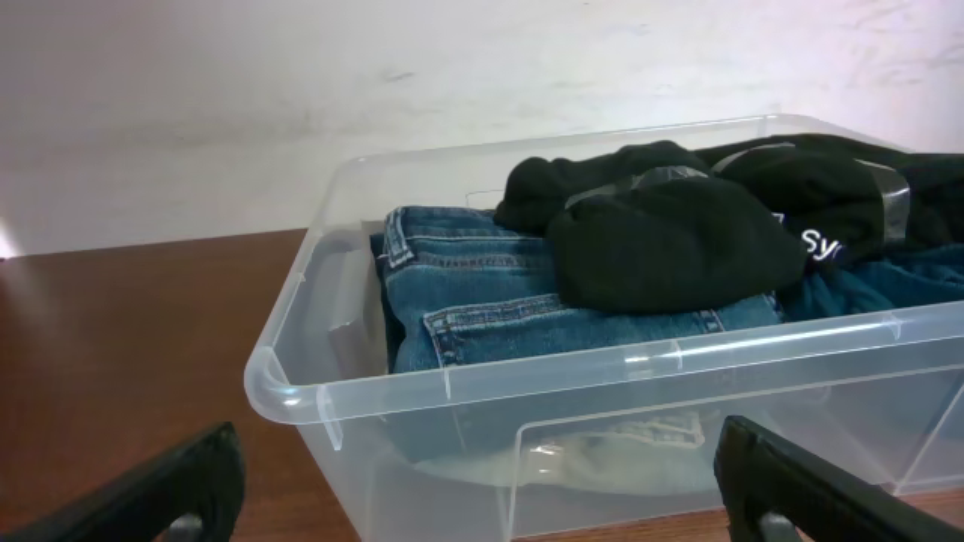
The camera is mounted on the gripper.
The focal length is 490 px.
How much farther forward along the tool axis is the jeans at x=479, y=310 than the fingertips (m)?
Approximately 0.135m.

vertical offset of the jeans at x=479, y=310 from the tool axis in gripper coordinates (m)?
0.049m down.

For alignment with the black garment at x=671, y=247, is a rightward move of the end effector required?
Yes.

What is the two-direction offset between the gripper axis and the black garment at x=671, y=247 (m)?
0.093m right, 0.022m down.

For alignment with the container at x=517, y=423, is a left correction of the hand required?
No.

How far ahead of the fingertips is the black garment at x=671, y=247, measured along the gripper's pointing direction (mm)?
Approximately 150mm.

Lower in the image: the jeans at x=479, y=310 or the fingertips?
The fingertips.

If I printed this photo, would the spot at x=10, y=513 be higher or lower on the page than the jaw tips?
Lower.

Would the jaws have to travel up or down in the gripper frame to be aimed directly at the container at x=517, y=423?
Down.

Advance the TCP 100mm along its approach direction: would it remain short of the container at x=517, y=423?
No.

